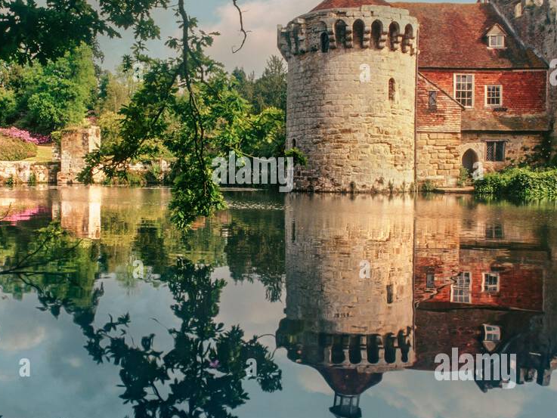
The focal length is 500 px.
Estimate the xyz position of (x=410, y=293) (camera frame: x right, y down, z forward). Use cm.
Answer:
(108, 70, 419)

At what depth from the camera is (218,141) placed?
4.43 m

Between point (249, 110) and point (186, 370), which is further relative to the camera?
point (249, 110)

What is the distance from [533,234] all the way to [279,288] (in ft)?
19.7

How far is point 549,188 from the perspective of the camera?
1843cm

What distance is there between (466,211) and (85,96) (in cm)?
1233

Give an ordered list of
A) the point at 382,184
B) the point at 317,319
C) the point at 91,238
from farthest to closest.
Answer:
the point at 382,184 → the point at 91,238 → the point at 317,319

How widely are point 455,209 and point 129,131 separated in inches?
438

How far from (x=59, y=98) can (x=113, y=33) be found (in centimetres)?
1310

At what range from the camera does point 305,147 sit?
66.9 feet

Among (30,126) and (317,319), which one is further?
(30,126)

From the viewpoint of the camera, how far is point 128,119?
4.50 meters

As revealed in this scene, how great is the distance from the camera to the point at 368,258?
5.63 m

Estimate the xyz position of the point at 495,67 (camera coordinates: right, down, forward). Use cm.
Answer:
(975, -638, 2319)

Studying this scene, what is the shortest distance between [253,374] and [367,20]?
773 inches

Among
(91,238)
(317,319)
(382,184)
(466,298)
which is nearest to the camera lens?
(317,319)

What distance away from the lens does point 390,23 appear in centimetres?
1999

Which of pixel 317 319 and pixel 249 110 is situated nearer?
pixel 317 319

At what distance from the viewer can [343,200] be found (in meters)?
17.3

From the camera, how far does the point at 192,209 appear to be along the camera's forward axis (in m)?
4.50

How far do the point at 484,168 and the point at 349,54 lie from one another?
26.4 ft

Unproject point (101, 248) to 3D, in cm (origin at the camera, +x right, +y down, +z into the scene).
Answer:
(-208, 46, 578)

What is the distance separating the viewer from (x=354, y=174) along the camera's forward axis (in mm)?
20216
